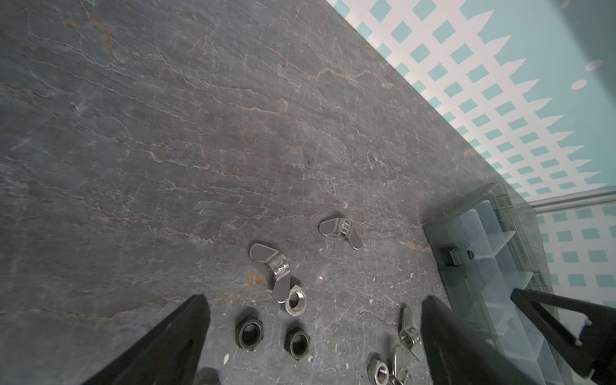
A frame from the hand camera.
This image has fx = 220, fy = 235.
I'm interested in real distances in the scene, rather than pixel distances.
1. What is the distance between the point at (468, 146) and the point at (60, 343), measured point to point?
That's roughly 28.4 in.
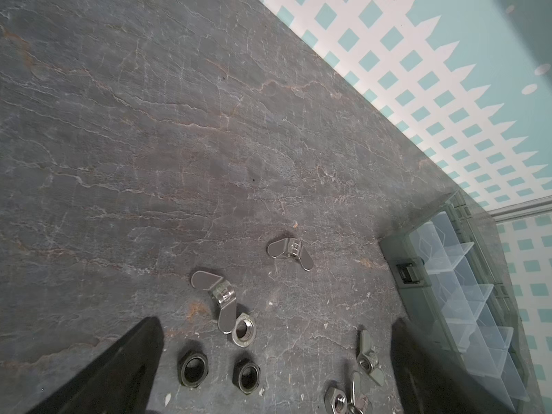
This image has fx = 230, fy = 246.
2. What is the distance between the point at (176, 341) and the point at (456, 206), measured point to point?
That's roughly 25.8 in.
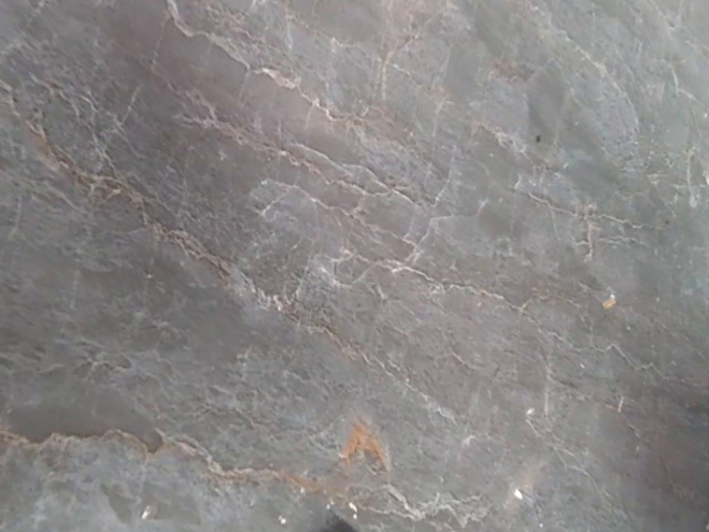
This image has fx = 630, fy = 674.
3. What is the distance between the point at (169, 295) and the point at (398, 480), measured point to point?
That's roughly 3.8 in.
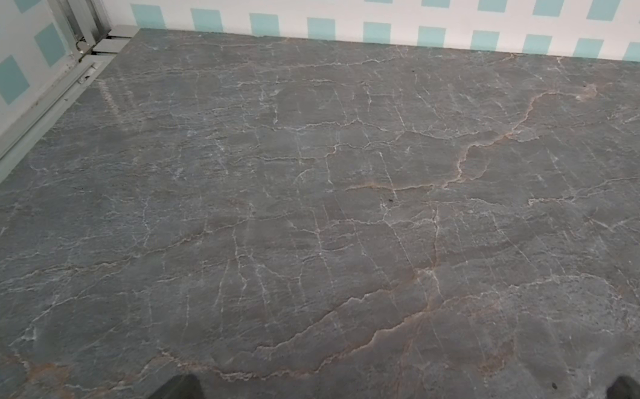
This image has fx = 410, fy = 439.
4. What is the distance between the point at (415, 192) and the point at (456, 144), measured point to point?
That's roughly 2.3 in.
